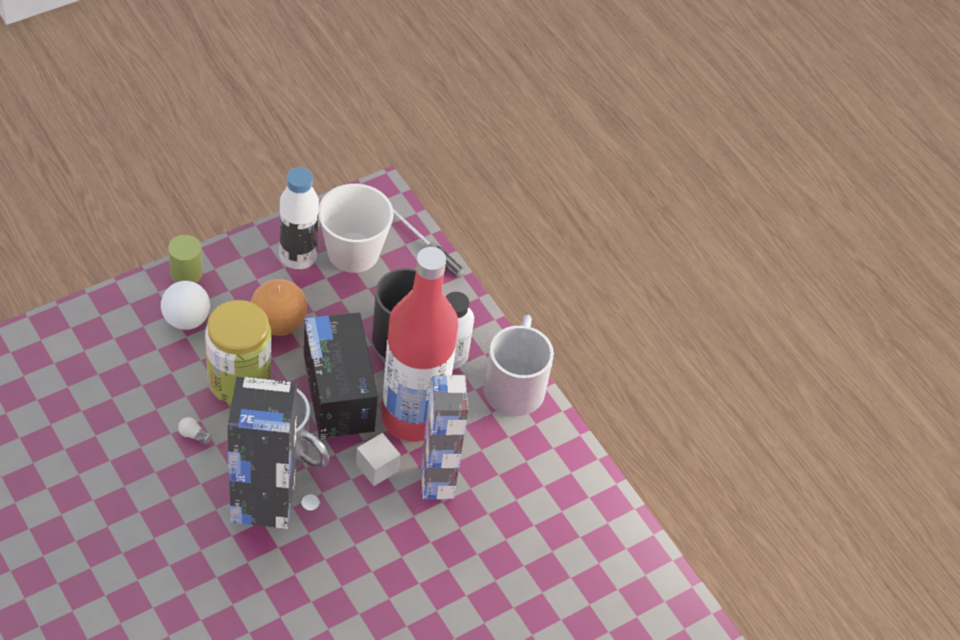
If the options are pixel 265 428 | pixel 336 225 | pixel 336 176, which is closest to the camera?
pixel 265 428

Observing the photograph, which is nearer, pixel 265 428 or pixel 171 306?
pixel 265 428

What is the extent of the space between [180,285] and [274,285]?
0.111 metres

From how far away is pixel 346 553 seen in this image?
6.587ft

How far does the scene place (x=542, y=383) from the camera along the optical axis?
210.2 centimetres

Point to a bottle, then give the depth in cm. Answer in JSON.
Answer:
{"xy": [298, 220], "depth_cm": 215.8}

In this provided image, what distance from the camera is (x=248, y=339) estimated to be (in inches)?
79.69

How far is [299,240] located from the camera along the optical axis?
86.19 inches

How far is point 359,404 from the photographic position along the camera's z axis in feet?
6.726

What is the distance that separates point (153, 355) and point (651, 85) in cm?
145.5

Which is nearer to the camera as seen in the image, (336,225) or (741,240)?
(336,225)

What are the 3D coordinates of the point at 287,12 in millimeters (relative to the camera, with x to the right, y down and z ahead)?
(-358, -572, 3343)

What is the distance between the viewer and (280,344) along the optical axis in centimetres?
216.6

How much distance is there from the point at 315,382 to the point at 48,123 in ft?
4.191

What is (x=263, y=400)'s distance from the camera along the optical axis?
6.161 ft

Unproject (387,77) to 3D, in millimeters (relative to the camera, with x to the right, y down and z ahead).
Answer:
(-168, -441, 3269)

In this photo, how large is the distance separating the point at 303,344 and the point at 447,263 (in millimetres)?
214

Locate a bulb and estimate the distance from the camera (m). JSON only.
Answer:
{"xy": [193, 430], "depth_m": 2.061}

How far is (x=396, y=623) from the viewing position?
1.963 m
